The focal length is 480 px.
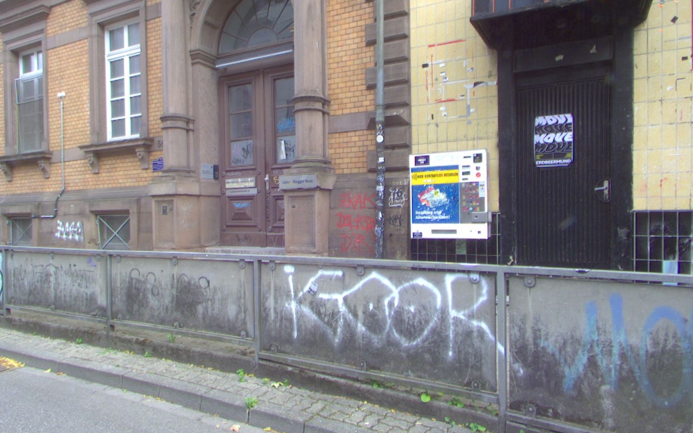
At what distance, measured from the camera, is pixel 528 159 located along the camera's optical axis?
6.23m

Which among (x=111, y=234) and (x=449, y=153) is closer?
(x=449, y=153)

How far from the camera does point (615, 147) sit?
585cm

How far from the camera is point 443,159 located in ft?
19.6

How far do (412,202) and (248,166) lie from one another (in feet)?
11.3

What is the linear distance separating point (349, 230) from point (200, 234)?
116 inches

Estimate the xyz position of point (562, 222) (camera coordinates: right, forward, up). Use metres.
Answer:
(2.61, 6.09, -0.08)

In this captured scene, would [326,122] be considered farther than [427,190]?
Yes

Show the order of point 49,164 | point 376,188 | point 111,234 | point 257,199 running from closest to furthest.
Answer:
1. point 376,188
2. point 257,199
3. point 111,234
4. point 49,164

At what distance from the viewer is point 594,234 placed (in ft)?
19.7

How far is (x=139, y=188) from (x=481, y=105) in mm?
6157

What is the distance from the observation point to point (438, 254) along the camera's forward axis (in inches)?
252

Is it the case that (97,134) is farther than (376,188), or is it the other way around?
(97,134)

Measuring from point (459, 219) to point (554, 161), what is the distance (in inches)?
53.7

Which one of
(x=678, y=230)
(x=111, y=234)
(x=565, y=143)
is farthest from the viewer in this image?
(x=111, y=234)

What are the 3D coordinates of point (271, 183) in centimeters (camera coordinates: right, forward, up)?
(-129, 814, 55)

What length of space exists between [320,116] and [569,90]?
125 inches

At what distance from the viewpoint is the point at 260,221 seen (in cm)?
831

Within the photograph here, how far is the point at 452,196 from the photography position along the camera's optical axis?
5930 millimetres

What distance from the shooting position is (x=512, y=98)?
6.10m

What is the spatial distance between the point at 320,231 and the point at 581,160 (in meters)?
3.34

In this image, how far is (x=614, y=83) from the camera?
5844 millimetres

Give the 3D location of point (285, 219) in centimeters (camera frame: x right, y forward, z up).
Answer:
(-90, 698, -5)
